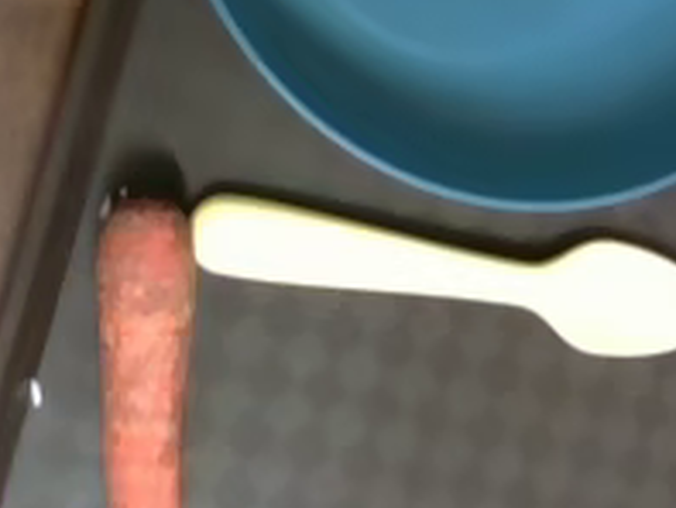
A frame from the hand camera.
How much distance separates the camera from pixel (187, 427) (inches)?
12.6 inches.
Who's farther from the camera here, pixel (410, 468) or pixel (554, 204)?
Pixel (410, 468).
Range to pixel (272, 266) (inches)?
12.5 inches.
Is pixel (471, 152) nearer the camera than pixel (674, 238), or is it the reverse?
Pixel (471, 152).
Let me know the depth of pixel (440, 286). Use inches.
13.2 inches.
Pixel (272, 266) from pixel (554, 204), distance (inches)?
3.1 inches.
